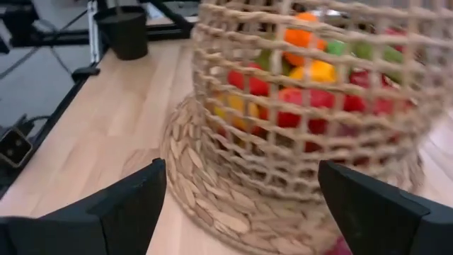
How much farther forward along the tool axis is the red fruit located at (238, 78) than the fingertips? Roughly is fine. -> That'd be 13cm.
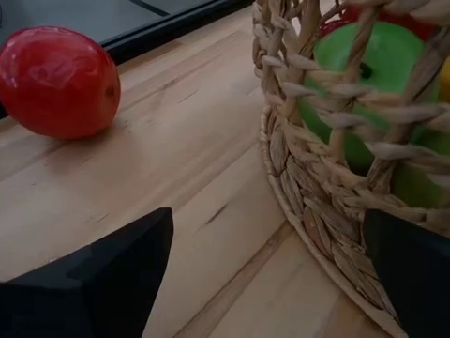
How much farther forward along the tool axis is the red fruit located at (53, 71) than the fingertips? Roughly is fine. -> That'd be 11cm.
